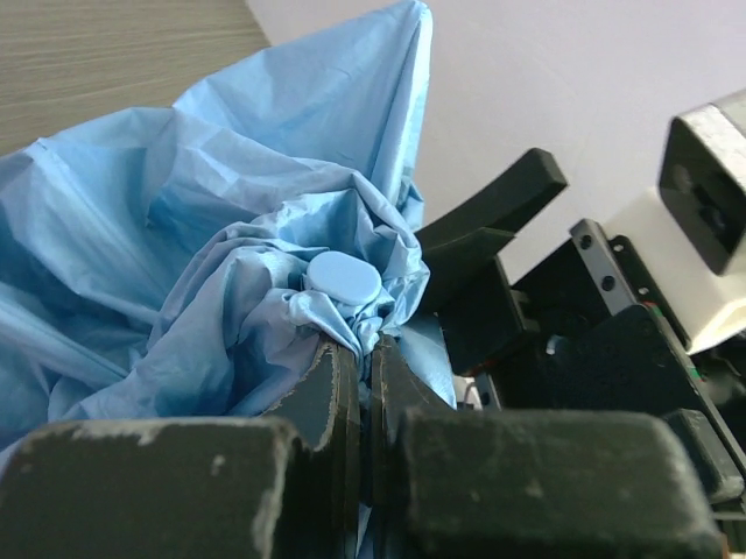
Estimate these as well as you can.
In camera coordinates, the oval blue cap has a depth of 14.1 centimetres.
To grasp the oval blue cap, the gripper must open about 2.3 centimetres.
